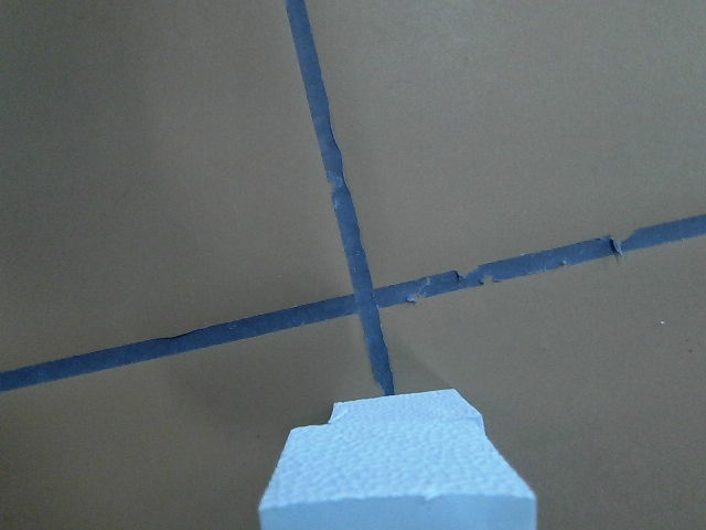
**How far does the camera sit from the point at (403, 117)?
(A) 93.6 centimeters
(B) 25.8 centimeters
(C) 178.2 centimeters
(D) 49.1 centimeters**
(B) 25.8 centimeters

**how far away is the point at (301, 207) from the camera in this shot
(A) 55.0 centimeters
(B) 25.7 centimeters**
(B) 25.7 centimeters

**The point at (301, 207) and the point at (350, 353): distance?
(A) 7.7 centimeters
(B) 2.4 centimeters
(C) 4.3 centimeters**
(A) 7.7 centimeters

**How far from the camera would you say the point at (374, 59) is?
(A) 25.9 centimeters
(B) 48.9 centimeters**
(A) 25.9 centimeters

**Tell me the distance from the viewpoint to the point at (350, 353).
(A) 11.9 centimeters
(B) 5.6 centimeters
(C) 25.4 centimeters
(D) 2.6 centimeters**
(C) 25.4 centimeters

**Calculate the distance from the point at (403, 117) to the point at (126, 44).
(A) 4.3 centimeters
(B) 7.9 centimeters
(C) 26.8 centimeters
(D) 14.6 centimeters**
(D) 14.6 centimeters

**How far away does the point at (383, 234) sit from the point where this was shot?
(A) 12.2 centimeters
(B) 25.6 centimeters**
(B) 25.6 centimeters

